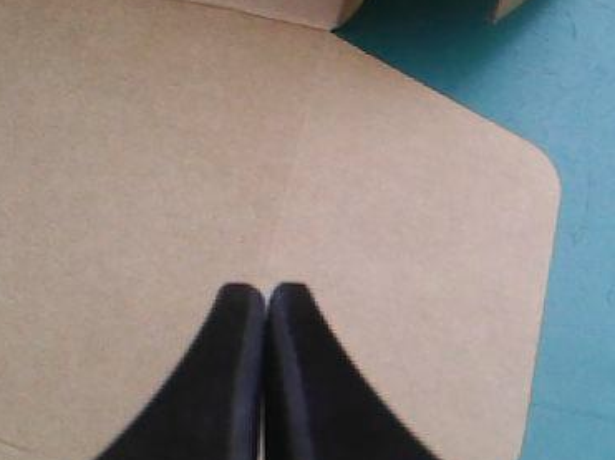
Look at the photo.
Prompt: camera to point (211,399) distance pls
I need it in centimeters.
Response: About 8.8 centimeters.

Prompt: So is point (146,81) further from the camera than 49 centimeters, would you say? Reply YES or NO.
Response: NO

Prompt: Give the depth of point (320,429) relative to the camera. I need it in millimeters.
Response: The depth is 84 millimeters.

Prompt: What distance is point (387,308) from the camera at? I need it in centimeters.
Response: Maybe 30.4 centimeters.

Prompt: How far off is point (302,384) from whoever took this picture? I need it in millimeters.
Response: Looks like 92 millimeters.

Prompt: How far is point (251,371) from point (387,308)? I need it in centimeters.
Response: Estimated: 21.2 centimeters.

